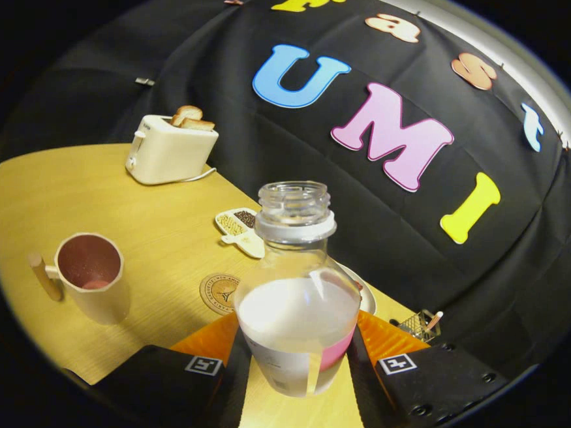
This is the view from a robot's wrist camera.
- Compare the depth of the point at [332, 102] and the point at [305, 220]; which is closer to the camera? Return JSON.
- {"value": "point at [305, 220]"}
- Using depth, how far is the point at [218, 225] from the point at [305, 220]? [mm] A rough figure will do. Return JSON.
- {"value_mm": 387}
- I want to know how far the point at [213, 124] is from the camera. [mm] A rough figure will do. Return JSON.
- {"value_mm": 506}
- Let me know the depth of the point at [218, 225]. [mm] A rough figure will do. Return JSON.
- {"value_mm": 438}
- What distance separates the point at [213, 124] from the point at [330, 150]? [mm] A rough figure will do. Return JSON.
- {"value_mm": 370}
